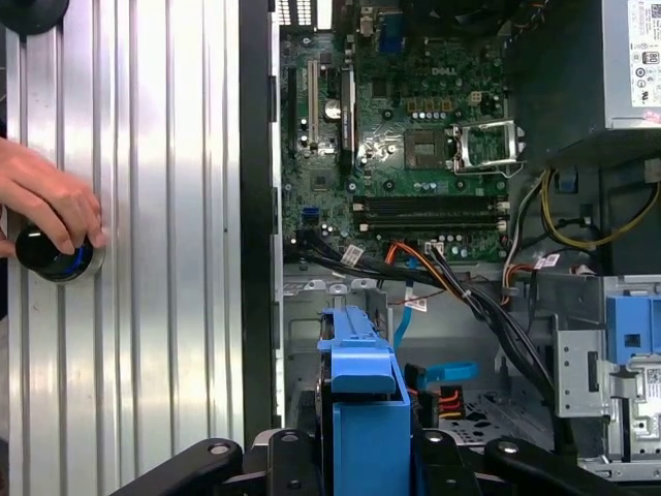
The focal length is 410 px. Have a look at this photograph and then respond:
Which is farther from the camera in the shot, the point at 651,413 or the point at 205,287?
the point at 205,287

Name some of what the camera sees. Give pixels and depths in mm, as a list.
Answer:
- slotted bench (164, 258): 444 mm
- black knob (48, 256): 391 mm

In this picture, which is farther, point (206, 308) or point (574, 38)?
point (206, 308)

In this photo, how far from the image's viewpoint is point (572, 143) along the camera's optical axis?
0.33m

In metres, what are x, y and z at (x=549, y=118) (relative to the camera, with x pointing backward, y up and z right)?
(-0.362, 0.120, 0.198)

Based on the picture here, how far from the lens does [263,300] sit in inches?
10.58

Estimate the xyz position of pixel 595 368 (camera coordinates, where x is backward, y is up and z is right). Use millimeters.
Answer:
(-285, -81, 188)

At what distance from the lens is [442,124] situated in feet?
1.42

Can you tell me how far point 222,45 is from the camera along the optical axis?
45.1 cm

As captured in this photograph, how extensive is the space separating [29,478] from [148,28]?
506mm

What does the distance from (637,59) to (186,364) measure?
1.582ft

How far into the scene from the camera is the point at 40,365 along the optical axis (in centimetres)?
43.7

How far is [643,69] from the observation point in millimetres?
294

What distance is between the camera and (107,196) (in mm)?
443

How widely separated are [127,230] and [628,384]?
470 mm

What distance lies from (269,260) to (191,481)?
182 mm

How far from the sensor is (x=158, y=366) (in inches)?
17.41

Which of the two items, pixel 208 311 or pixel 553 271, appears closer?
pixel 553 271
